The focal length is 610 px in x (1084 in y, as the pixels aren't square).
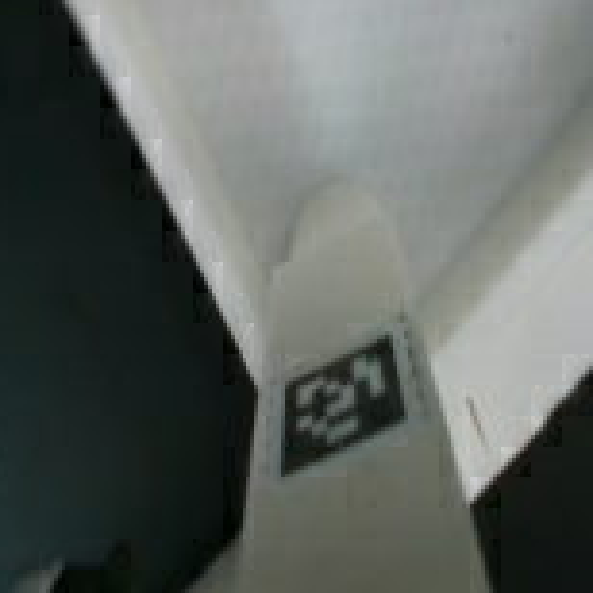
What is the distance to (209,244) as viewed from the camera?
15.4cm

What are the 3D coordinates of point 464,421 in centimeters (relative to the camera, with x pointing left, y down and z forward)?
(-4.6, 1.9, 16.4)

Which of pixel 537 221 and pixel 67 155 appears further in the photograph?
pixel 67 155

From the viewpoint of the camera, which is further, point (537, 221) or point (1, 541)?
point (1, 541)

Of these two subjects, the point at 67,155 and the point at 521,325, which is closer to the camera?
the point at 521,325

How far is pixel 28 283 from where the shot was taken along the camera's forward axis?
0.188 meters

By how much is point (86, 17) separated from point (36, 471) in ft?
0.305

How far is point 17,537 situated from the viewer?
204 millimetres

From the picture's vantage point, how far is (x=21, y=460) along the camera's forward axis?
199 mm

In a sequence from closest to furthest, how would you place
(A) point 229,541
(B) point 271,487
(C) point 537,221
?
1. (B) point 271,487
2. (C) point 537,221
3. (A) point 229,541

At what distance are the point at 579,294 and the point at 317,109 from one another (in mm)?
78

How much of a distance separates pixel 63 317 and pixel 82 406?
0.66 inches

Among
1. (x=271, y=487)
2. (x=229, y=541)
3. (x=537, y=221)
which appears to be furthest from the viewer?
(x=229, y=541)

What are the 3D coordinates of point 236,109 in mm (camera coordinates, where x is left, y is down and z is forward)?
(17, -30, 175)

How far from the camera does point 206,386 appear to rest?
194mm

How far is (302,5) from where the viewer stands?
170mm

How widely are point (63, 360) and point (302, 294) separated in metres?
0.106

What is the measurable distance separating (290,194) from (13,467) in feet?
0.329

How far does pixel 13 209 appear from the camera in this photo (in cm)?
18.4

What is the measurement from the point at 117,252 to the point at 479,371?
0.107 meters

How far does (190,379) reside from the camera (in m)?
0.193

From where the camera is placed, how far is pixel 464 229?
0.590 feet

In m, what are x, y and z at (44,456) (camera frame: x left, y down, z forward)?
(0.078, 0.028, 0.199)
